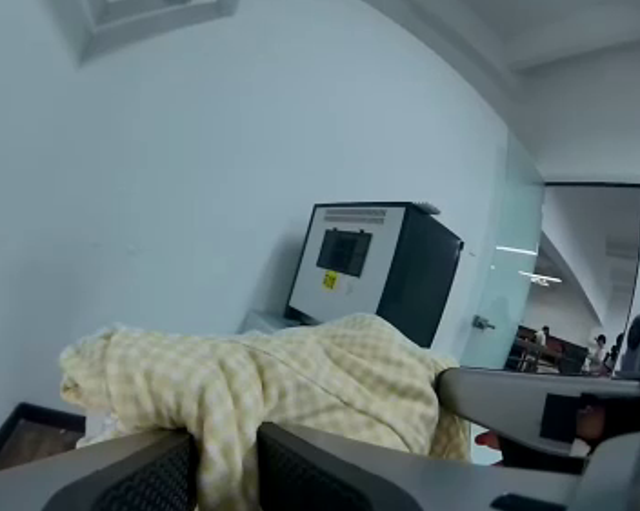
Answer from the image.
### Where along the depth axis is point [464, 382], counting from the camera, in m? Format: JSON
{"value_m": 0.162}

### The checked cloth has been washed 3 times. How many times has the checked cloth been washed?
3 times

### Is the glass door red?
No, it's pale green.

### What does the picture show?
A gripper holds a yellow and white checked cloth in a white-walled room, with a black and white boxy machine behind it and a glass door to the right.

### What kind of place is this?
An indoor room, like an office

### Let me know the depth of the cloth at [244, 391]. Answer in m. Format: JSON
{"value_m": 0.092}

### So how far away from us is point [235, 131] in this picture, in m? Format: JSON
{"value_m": 1.047}

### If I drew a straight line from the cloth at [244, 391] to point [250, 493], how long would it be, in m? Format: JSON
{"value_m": 0.041}

